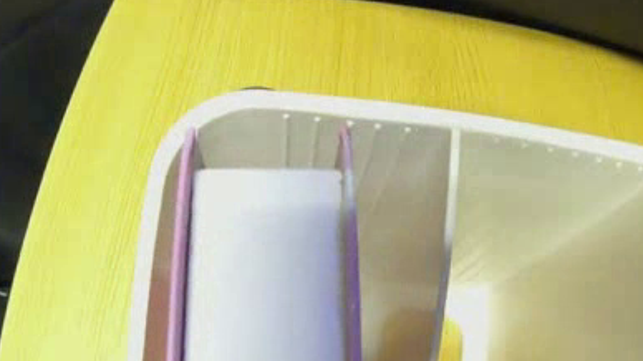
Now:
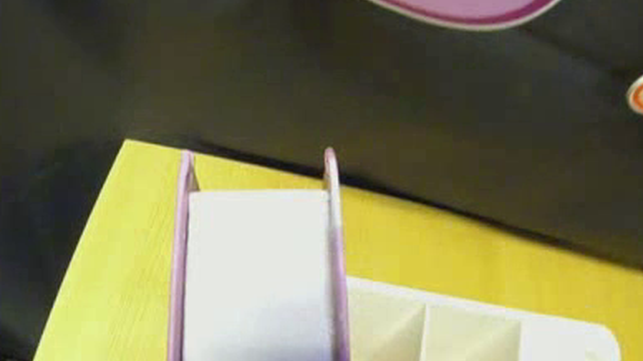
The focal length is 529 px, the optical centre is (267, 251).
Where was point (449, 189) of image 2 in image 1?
[597, 1]
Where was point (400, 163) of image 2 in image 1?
out of view
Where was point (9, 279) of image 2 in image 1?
[1, 195]
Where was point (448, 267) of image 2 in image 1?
[604, 118]
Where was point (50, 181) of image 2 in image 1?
[22, 57]
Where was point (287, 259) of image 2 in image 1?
moved
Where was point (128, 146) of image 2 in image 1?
out of view
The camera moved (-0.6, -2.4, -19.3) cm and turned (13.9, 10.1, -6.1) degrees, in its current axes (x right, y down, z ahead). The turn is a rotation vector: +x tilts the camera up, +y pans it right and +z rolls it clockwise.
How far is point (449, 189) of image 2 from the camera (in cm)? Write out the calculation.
Same point in image 1: (597, 1)
Lens distortion: too large to triangulate
Depth by eye ≈ 55.3 cm
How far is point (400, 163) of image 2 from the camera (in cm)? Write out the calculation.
Same point in image 1: out of view, so can't triangulate
Depth by eye ≈ 52.5 cm
